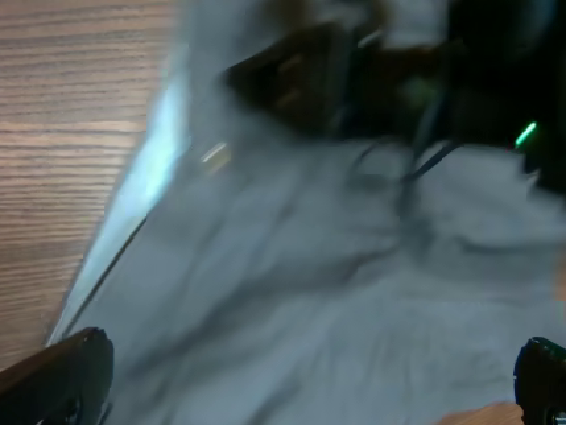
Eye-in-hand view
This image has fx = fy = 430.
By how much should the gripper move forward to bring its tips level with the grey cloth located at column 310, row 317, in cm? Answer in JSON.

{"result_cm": 18.8}

